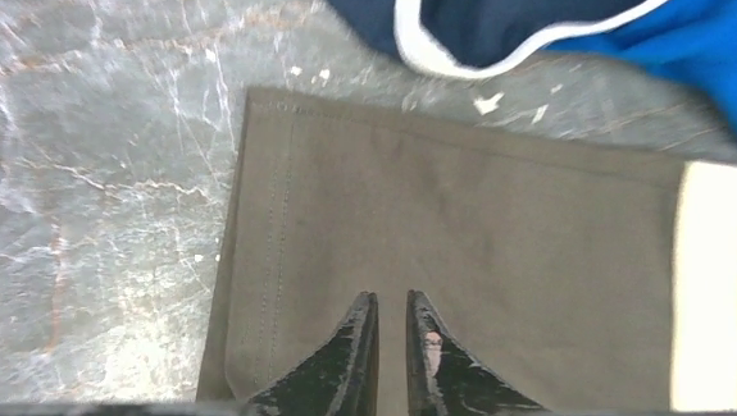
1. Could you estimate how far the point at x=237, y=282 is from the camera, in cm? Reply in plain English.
The distance between the lens and the point at x=237, y=282 is 19.8 centimetres.
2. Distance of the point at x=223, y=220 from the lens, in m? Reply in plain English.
Looking through the camera, the point at x=223, y=220 is about 0.199 metres away.
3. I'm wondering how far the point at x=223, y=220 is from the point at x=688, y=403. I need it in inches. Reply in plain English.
The direct distance between the point at x=688, y=403 and the point at x=223, y=220 works out to 8.1 inches.
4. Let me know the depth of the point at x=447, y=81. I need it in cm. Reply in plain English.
Along the camera's viewing axis, the point at x=447, y=81 is 21.8 centimetres out.
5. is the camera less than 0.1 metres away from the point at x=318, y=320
No.
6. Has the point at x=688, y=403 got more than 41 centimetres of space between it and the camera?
No.
